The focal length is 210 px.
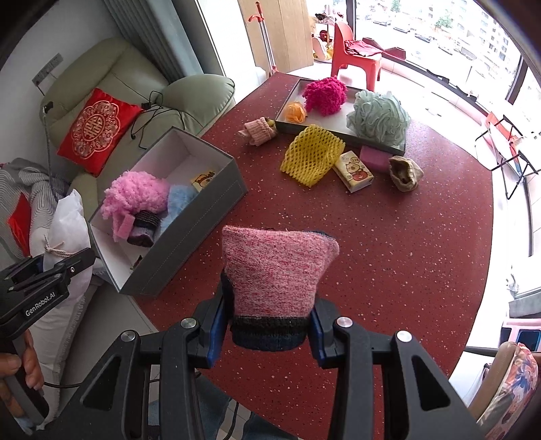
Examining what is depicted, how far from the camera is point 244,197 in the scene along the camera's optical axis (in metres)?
0.40

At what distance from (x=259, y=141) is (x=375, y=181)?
0.818 ft

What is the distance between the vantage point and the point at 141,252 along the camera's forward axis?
0.39 metres

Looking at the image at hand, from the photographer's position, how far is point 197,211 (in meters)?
0.31

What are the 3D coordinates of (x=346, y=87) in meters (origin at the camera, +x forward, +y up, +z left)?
(0.402, 0.360, -0.205)

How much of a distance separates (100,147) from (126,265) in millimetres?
787

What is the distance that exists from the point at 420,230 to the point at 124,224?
1.815ft

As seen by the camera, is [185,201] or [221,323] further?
[185,201]

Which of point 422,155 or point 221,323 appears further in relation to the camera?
point 422,155

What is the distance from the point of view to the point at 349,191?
36.1 cm

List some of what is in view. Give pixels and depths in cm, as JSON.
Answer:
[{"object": "pink knitted sock", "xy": [274, 271], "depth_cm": 8.7}, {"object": "grey box", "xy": [189, 237], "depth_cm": 33.6}]

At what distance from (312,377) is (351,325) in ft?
0.88

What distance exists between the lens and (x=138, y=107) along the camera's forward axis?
79.5cm

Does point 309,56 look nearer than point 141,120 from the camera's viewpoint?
No

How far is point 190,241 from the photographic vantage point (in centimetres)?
34.4

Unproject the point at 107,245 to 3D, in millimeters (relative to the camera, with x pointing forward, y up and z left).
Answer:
(343, -30, 330)

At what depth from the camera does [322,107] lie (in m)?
0.41

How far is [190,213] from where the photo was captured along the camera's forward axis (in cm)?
30.3
